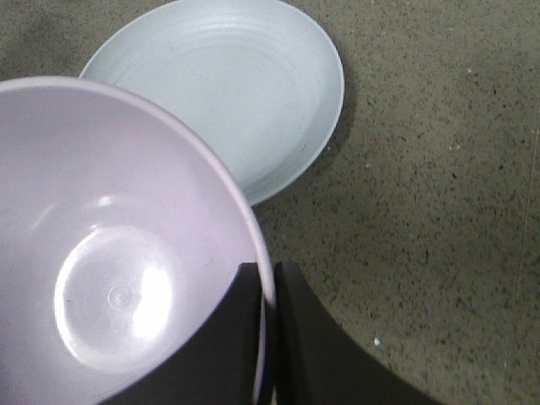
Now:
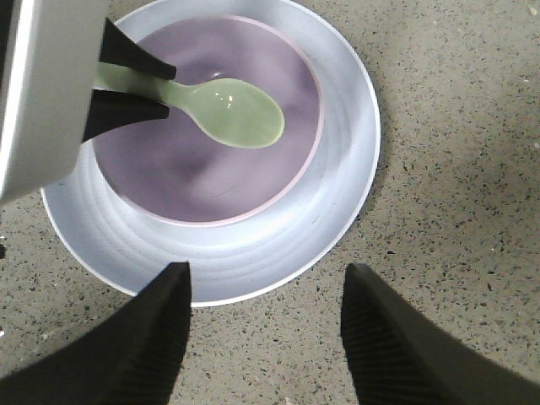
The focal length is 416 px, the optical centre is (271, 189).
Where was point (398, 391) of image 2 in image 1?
on the gripper
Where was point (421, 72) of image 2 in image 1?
[368, 34]
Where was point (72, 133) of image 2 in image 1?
moved
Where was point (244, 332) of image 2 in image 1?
hidden
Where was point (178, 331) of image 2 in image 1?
on the gripper
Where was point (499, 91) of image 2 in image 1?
[431, 36]
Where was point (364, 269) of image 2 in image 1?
on the gripper
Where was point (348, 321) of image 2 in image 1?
on the gripper
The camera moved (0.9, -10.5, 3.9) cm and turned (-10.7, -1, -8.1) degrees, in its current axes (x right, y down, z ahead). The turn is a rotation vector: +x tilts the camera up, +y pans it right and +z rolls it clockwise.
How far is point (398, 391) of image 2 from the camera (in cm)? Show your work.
Match in image 1: it moves with the camera, so can't triangulate
Estimated depth ≈ 7.8 cm
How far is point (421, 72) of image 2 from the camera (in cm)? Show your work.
Match in image 1: (368, 34)
Lens distortion: small
Corrected for the turn = (368, 34) rotated by (10.7, 1, 8.1) degrees = (414, -45)
Parallax in y = -45 - 72 = -117 px
Pixels from centre = -45 - 189 = -234 px
Depth = (focal length × move down - pixels from centre × move ahead) / parallax = (416 × (-10.5) - (-234) × 3.9) / (-117) = (-4368 - (-912.6)) / (-117) = -3455.4 / (-117) = 29.5 cm
